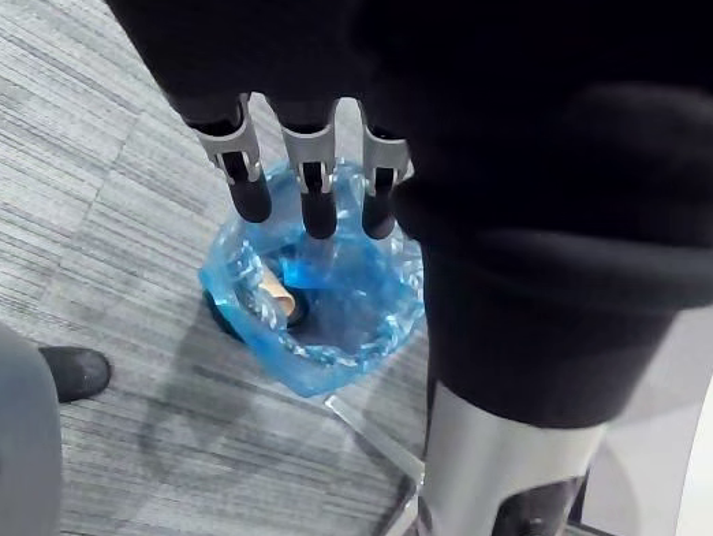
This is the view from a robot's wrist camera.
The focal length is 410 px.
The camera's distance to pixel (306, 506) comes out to 60.4 cm.
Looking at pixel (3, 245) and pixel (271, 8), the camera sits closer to pixel (271, 8).
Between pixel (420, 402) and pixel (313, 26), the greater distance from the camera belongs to pixel (420, 402).
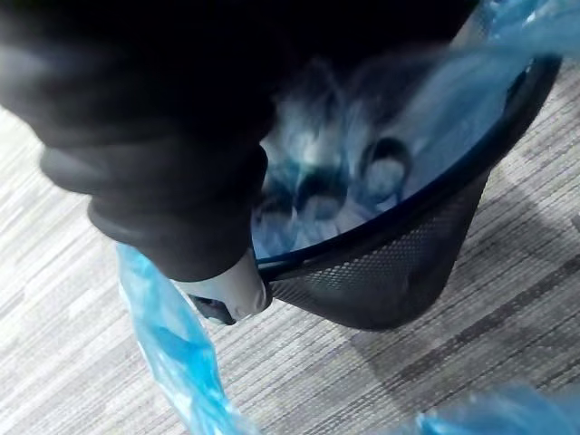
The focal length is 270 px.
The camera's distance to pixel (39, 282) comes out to 73.6 cm.
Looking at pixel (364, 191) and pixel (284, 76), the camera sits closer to pixel (284, 76).
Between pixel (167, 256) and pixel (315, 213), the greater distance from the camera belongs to pixel (315, 213).
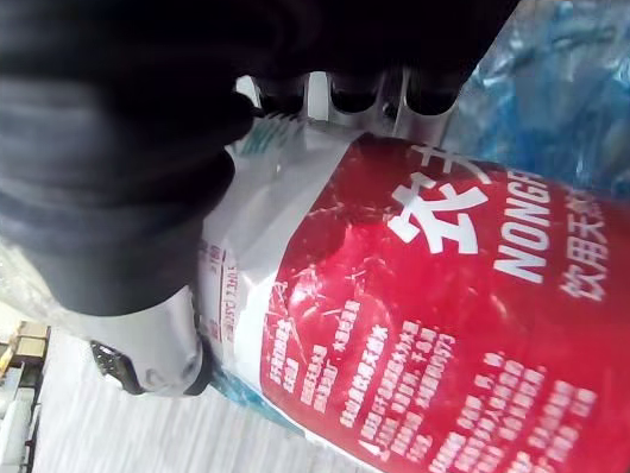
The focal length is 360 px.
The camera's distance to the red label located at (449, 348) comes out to 5.4 cm.
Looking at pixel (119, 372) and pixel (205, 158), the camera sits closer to pixel (205, 158).
